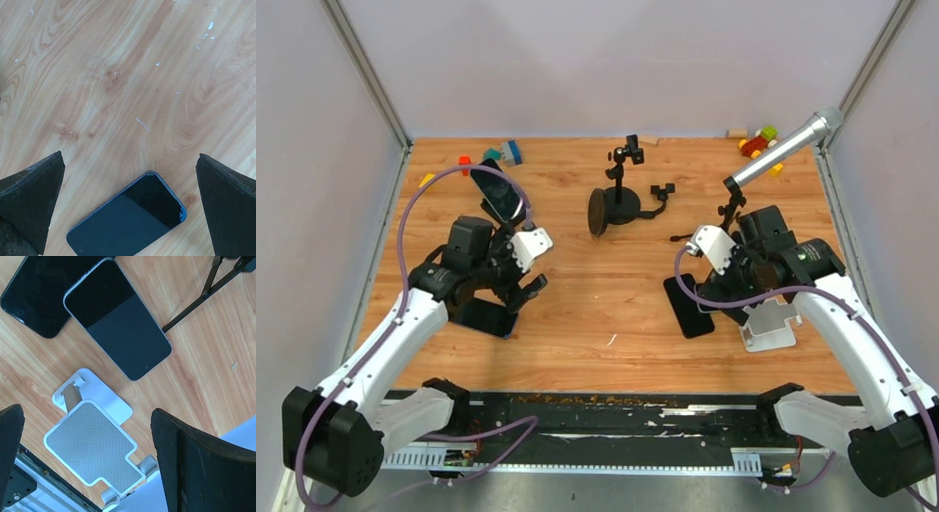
> From where this photo was taken, how far away is the white phone stand near (90, 446)?
0.212 m
